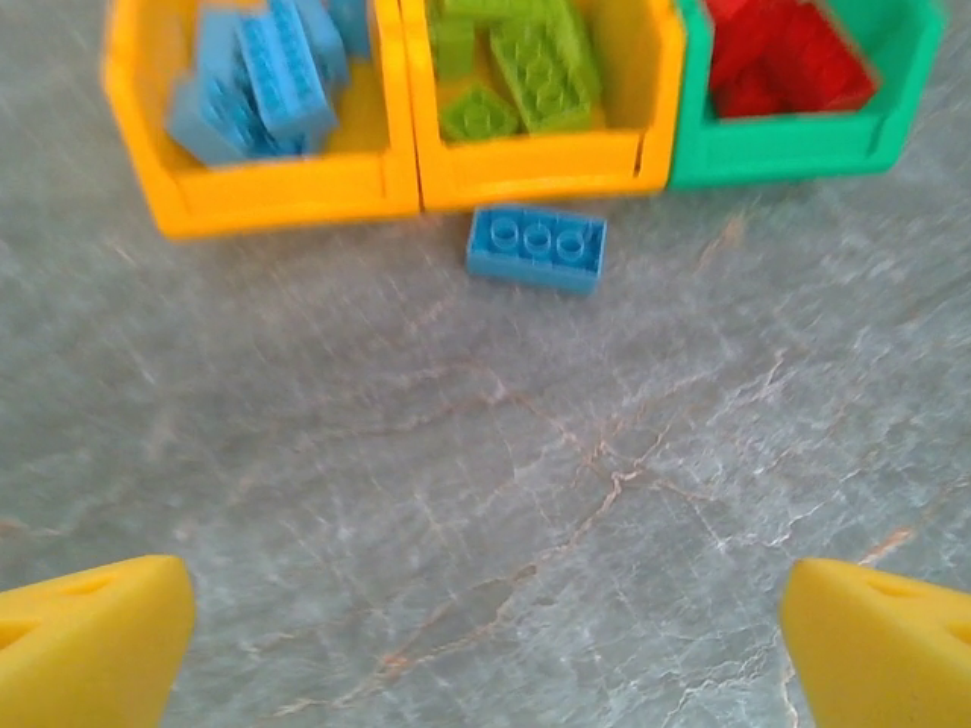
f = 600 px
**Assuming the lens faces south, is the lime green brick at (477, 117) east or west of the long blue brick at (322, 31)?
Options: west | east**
west

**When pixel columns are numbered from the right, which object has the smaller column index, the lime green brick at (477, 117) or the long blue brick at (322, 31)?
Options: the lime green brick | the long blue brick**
the lime green brick

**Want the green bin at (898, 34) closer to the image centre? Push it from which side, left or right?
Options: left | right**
right

